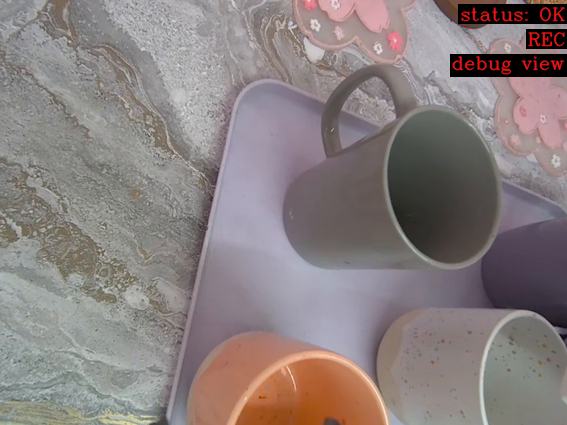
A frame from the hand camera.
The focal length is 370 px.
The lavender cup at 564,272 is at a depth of 299 mm.
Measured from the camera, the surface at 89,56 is 242 mm away.
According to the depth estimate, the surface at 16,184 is 211 mm from the camera.
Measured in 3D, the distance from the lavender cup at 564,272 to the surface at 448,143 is 159 mm.
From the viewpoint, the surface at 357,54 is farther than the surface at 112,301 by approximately 121 mm.
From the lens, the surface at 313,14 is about 328 mm away.
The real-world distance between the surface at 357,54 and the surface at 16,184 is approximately 290 mm.
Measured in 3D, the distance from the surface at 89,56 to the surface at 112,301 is 155 mm.
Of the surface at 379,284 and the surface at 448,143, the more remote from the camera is the surface at 379,284.
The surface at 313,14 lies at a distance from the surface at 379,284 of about 222 mm.
